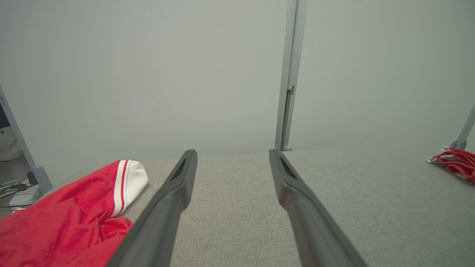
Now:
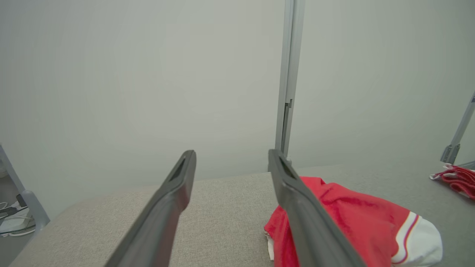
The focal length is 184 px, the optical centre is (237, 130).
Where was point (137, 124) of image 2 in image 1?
[143, 104]
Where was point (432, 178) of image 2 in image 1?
[430, 161]
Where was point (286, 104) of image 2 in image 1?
[288, 90]
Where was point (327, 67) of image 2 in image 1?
[331, 55]
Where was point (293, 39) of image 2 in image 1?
[296, 25]
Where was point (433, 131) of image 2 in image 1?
[439, 126]
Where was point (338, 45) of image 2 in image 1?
[342, 32]
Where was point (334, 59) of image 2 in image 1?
[338, 47]
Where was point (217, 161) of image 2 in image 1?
[219, 144]
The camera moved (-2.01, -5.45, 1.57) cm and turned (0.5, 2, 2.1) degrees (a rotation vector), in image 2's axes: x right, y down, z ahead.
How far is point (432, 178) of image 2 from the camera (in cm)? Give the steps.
Match in image 1: (430, 161)
Lens distortion: too large to triangulate
Estimated depth ≈ 42.2 cm
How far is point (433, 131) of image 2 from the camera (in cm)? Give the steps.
Match in image 1: (439, 126)
Lens distortion: too large to triangulate
Estimated depth ≈ 87.3 cm
